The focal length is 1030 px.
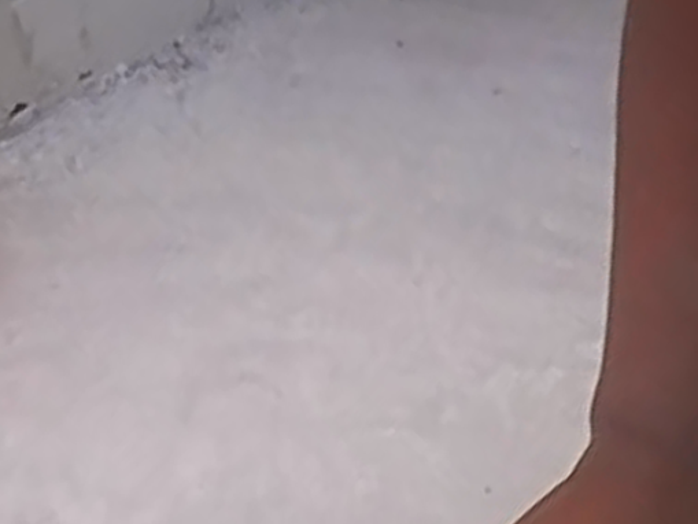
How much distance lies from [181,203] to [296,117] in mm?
246

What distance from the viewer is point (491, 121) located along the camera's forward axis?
1.616 m

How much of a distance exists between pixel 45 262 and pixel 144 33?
44.1 cm

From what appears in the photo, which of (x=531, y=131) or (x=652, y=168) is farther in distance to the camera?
(x=531, y=131)

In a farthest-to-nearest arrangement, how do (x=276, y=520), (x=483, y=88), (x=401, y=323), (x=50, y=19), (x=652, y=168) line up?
(x=483, y=88), (x=50, y=19), (x=401, y=323), (x=276, y=520), (x=652, y=168)

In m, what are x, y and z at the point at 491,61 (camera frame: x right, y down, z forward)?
(0.230, -0.329, 1.714)

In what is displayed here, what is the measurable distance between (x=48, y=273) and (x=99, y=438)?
0.949 feet

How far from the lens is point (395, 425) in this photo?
47.43 inches

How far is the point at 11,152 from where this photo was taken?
1.507 metres

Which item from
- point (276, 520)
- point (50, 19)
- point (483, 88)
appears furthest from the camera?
point (483, 88)

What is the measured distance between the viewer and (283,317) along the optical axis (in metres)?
1.297

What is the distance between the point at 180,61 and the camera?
5.440 feet

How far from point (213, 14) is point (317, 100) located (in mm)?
249

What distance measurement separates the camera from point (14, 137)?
1522mm

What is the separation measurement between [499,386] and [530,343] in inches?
3.22

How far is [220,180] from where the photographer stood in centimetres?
149.7

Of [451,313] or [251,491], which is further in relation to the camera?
[451,313]

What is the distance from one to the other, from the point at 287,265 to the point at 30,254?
355 millimetres

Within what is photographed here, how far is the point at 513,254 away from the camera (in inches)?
55.25

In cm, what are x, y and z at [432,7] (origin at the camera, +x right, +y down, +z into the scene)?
(14.2, -44.1, 180.9)

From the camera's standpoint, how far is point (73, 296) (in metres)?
1.338

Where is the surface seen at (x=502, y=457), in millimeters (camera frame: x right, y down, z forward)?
(168, 217, 1173)
